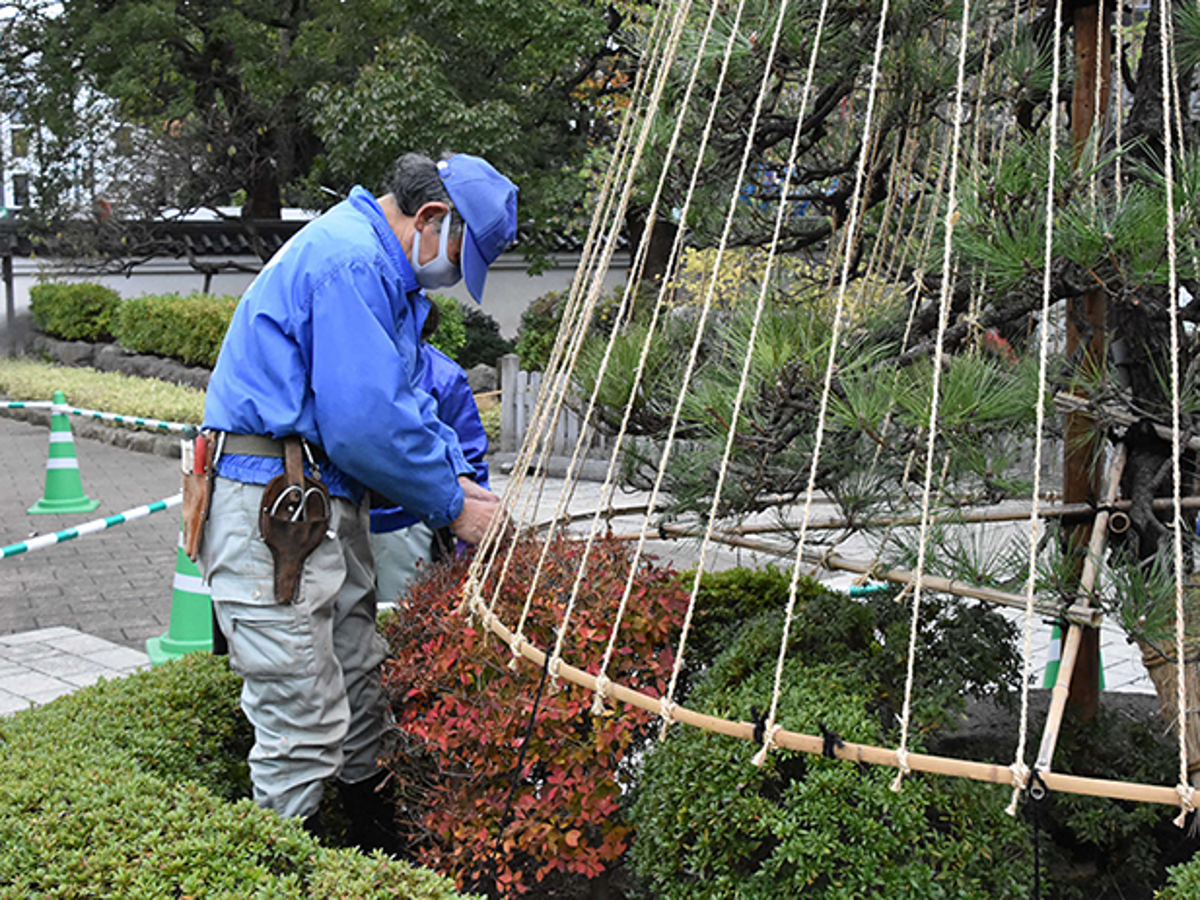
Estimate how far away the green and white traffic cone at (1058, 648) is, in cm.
372.0
